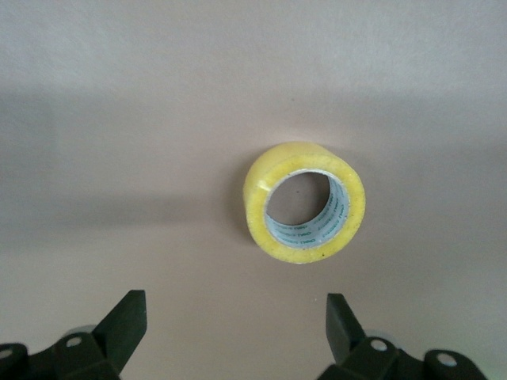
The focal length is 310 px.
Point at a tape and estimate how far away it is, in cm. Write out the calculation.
Pixel: (309, 241)
Endpoints: (249, 170), (352, 237)
Span in pixels = √((352 − 249)² + (237 − 170)²) = 123 px
Physical span ≈ 11.7 cm
Depth = focal length × physical span / span in pixels = 310 × 11.7 / 123 = 29.5 cm
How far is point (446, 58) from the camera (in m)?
0.291
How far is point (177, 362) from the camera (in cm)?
39.1
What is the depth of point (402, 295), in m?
0.390
